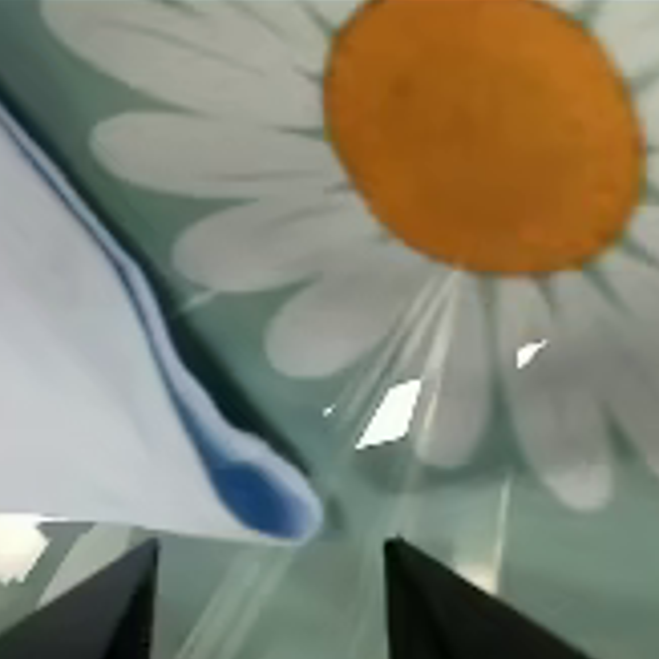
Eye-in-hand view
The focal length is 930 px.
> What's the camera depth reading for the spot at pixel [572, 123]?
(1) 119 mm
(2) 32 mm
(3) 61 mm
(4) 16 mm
1
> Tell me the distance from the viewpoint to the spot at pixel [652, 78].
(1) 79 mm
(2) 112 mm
2
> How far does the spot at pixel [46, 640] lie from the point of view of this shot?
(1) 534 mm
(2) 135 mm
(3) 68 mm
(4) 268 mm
2
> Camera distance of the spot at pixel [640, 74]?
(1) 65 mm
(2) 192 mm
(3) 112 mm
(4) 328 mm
3
